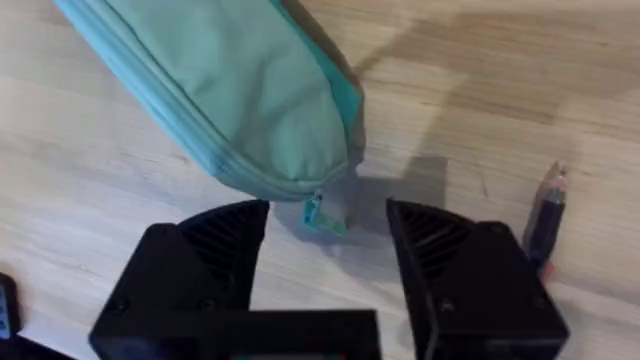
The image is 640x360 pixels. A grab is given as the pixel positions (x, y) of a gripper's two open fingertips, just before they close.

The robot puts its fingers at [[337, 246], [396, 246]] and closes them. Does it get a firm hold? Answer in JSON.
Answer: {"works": false, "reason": "misses"}

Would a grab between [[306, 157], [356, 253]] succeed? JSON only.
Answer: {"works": true}

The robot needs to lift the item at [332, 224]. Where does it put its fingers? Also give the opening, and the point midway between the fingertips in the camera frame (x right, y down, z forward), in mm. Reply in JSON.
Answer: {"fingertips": [[295, 214], [359, 205]], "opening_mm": 41, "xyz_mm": [1, 21, 221]}

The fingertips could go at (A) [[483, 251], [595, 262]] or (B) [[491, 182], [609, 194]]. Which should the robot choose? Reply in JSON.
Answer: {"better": "A", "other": "slips"}

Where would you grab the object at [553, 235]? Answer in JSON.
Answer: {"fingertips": [[508, 230], [573, 239]]}

